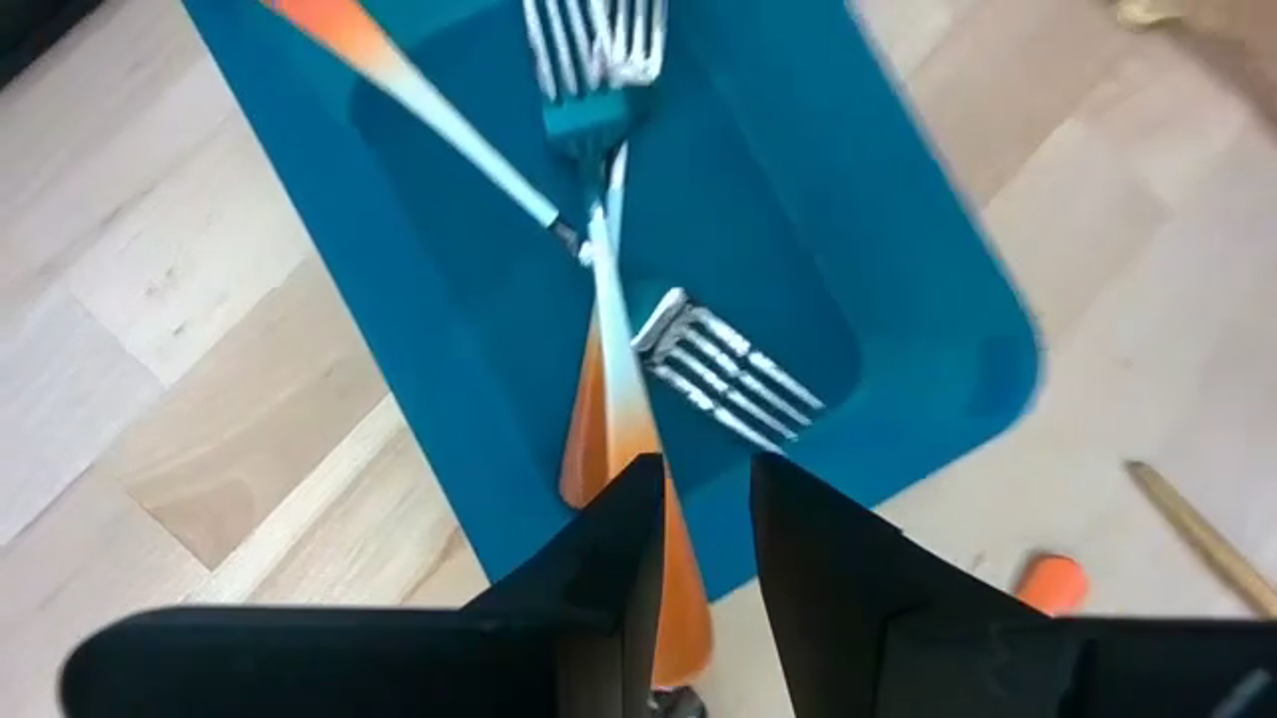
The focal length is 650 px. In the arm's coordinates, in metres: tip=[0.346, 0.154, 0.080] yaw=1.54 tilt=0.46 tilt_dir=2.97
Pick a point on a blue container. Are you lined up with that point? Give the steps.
Blue container: at (938, 300)
Going straight down, the gripper lands at: (659, 460)
Offset right in the picture ~ 0.067 m
Offset up in the picture ~ 0.041 m
Picture right, in the arm's axes = (cos(yaw), sin(yaw)) = (cos(1.54), sin(1.54)) = (0.031, 1.000)
Picture up, in the arm's axes = (-sin(yaw), cos(yaw)) = (-1.000, 0.031)
Move = offset right * picture right + offset up * picture up = 0.067 * (0.031, 1.000) + 0.041 * (-1.000, 0.031) = (-0.039, 0.068) m
Goal = tip + move = (0.346, 0.154) + (-0.039, 0.068) = (0.307, 0.222) m
Distance to move = sqrt((-0.039)**2 + 0.068**2) = 0.078 m
Lined up (within 0.02 m)? 0.078 >= 0.02, so no
